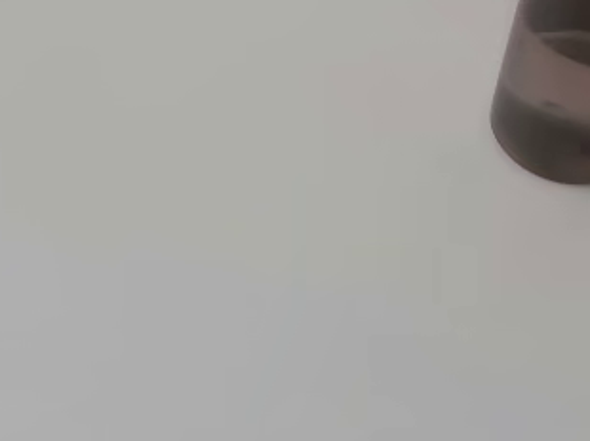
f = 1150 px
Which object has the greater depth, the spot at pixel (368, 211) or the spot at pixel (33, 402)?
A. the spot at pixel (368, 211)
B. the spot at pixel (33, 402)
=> A
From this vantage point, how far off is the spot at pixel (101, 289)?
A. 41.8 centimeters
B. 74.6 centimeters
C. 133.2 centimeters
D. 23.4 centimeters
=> A
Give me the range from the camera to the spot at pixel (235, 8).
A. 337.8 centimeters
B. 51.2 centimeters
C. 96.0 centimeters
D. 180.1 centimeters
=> B
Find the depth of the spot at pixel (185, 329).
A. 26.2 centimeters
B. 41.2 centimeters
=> B
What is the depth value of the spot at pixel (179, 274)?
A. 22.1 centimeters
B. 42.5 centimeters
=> B
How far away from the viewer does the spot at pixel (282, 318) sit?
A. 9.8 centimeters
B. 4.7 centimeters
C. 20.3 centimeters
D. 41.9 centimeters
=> D
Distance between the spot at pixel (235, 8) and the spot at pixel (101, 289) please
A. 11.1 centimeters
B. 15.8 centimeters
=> B
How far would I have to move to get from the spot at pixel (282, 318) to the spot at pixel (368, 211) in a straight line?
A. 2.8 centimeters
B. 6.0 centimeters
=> B
